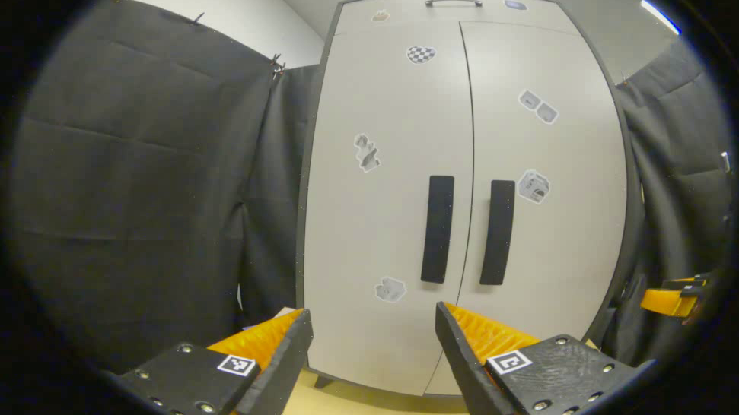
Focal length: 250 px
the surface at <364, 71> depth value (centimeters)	34.5
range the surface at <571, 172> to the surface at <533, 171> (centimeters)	6.1
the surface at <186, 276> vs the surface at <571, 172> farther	surface at <186, 276>
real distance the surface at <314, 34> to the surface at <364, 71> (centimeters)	215.2
